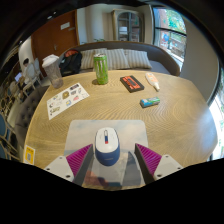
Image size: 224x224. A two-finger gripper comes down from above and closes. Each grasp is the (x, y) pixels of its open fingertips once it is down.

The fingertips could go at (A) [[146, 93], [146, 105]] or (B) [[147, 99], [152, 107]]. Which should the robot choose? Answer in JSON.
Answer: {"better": "B", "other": "finger_hits_object"}

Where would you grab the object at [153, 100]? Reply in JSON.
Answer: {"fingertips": [[148, 97], [156, 108]]}

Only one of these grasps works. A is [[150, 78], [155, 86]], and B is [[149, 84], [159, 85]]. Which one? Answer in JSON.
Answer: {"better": "B", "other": "too_narrow"}

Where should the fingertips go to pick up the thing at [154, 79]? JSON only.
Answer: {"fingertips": [[146, 81], [158, 82]]}

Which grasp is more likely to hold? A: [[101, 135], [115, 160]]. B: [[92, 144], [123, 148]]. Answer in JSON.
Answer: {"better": "B", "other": "too_narrow"}

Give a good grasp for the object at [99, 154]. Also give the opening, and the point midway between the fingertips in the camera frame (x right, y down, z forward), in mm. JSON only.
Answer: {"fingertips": [[93, 146], [122, 147]], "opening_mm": 80, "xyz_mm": [-12, 96, 220]}

